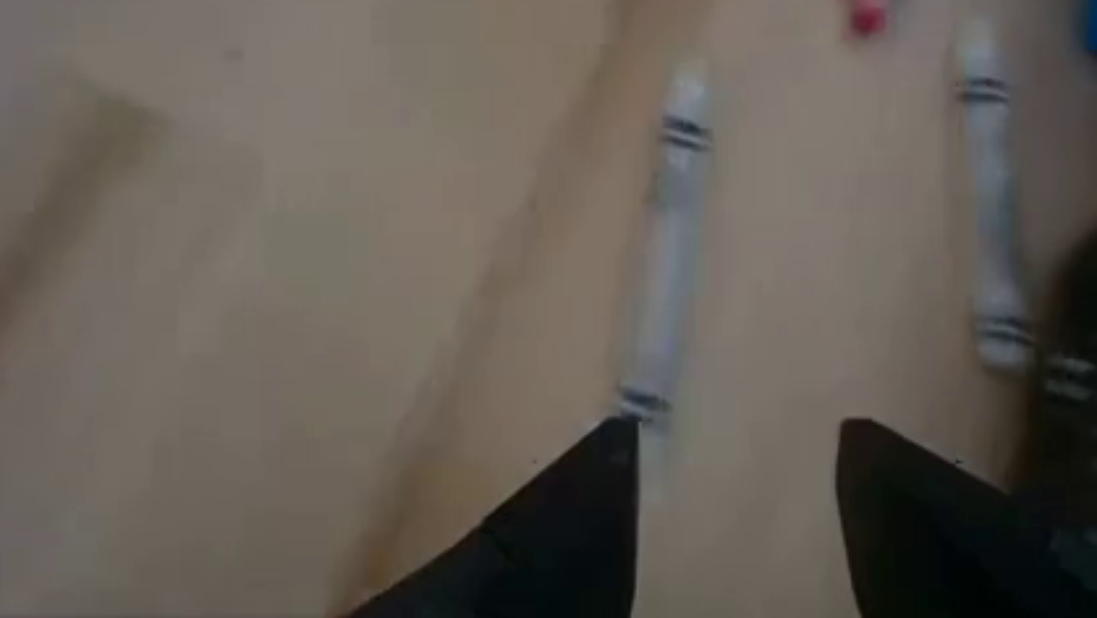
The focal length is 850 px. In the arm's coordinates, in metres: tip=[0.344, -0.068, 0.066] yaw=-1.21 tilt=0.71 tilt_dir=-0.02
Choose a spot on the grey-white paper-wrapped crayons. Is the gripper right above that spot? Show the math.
Grey-white paper-wrapped crayons: pixel (663, 239)
Where the gripper would land: (614, 504)
Gap right in the image ≈ 0.009 m
Gap up in the image ≈ 0.059 m
Image right, in the arm's axes = (cos(yaw), sin(yaw)) = (cos(-1.21), sin(-1.21)) = (0.353, -0.936)
Image up, in the arm's axes = (-sin(yaw), cos(yaw)) = (0.936, 0.353)
Move = gap right × image right + gap up × image up = 0.009 × (0.353, -0.936) + 0.059 × (0.936, 0.353) = (0.058, 0.012) m
Goal = tip + move = (0.344, -0.068) + (0.058, 0.012) = (0.402, -0.056) m
Distance to move = √(0.058² + 0.012²) = 0.059 m
Lined up (within 0.02 m)? 0.059 ≥ 0.02, so no
